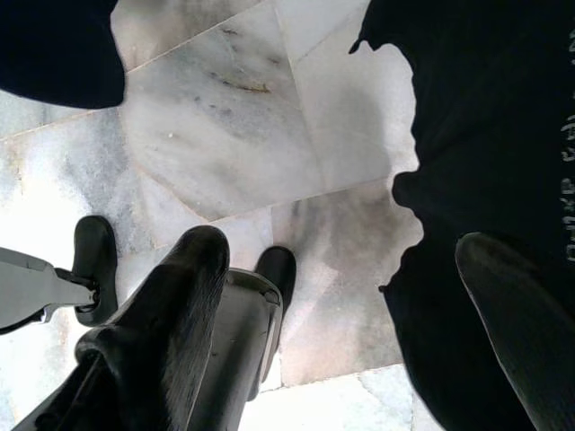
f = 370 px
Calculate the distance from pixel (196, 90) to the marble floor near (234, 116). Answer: About 81mm.
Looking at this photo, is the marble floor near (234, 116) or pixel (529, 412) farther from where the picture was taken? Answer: The marble floor near (234, 116).
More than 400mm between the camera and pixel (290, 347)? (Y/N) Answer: Y.
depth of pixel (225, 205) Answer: About 628mm.
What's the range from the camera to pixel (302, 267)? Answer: About 620mm.
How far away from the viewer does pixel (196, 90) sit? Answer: About 628mm.
